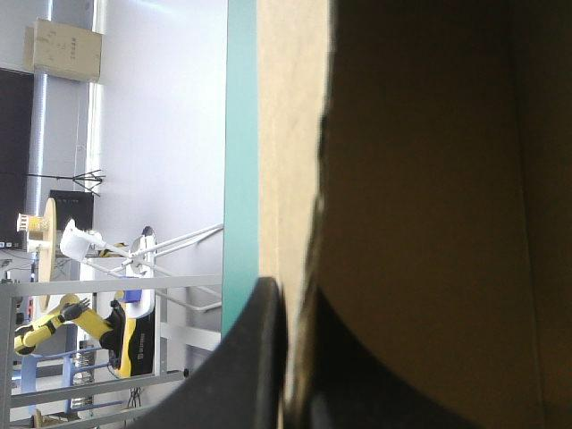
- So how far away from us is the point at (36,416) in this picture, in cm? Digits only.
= 341.3
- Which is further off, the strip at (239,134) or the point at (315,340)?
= strip at (239,134)
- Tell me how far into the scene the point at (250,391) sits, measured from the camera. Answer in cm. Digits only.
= 6.8
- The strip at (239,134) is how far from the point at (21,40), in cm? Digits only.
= 612.6
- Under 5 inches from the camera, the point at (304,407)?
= Yes
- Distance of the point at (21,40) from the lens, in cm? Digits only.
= 552.4
